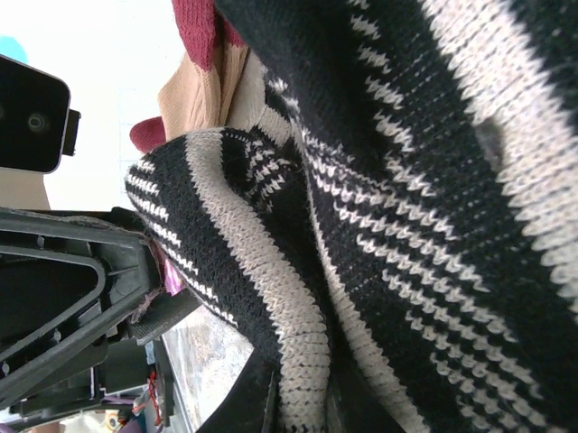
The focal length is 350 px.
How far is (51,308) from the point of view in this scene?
0.102 metres

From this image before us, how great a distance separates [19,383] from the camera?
0.092 m

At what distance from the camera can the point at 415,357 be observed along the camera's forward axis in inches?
2.56

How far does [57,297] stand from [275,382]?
0.076 m

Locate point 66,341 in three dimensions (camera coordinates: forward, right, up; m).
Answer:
(0.093, -0.060, -0.033)

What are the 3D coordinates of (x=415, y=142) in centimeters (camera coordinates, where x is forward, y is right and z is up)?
(6.0, 2.1, 1.3)

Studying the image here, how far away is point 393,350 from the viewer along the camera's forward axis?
6.7cm

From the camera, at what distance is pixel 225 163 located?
0.091 metres

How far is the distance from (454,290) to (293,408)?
1.39 inches

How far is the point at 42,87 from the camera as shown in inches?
5.88

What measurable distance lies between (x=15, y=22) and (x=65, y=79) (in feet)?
0.341

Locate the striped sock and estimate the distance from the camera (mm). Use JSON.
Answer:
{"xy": [208, 81], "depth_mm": 139}

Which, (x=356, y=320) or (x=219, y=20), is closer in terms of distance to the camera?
(x=356, y=320)

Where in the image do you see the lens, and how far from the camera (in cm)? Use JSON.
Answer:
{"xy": [37, 121], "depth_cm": 15.0}

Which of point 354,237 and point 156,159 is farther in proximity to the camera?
point 156,159

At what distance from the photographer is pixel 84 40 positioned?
0.629 m

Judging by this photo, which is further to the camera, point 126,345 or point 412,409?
point 126,345

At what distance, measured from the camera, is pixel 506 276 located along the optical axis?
0.052m

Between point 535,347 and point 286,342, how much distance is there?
40 millimetres
